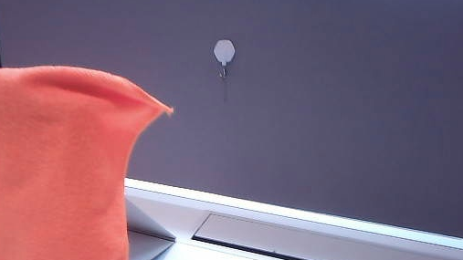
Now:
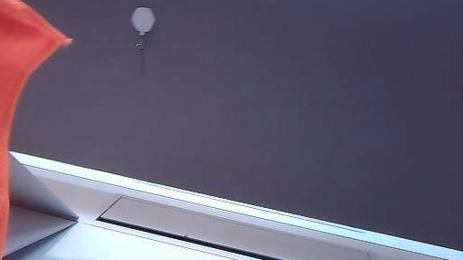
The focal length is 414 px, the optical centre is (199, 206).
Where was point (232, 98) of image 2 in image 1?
[314, 116]
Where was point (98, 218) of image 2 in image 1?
[192, 237]
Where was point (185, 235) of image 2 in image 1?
[274, 251]
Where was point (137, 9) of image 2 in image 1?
[218, 42]
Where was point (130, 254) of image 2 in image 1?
out of view
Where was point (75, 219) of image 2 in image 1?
[173, 239]
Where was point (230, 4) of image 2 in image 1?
[308, 27]
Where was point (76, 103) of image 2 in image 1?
[167, 131]
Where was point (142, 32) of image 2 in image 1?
[223, 63]
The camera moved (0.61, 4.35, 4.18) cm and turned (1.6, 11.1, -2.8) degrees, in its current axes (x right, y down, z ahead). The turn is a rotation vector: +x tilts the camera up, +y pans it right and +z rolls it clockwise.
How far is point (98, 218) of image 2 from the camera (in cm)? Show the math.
Same point in image 1: (192, 237)
Lens distortion: small
Without the rotation = (192, 237) rotated by (-1.6, -11.1, 2.8) degrees = (109, 247)
Disparity in y = 247 - 218 = 29 px
Pixels from centre = 247 - 206 = 41 px
Depth = (focal length * move down - pixels from centre * move ahead) / disparity = (414 * 4.35 - 41 * 4.18) / 29 = (1800.9 - 171.38) / 29 = 1629.52 / 29 = 56.2 cm
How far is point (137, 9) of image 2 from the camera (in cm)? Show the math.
Same point in image 1: (218, 42)
Lens distortion: small
Without the rotation = (218, 42) rotated by (-1.6, -11.1, 2.8) degrees = (145, 53)
Disparity in y = 53 - 9 = 44 px
Pixels from centre = 53 - 206 = -153 px
Depth = (focal length * move down - pixels from centre * move ahead) / disparity = (414 * 4.35 - (-153) * 4.18) / 44 = (1800.9 - (-639.54)) / 44 = 2440.44 / 44 = 55.5 cm
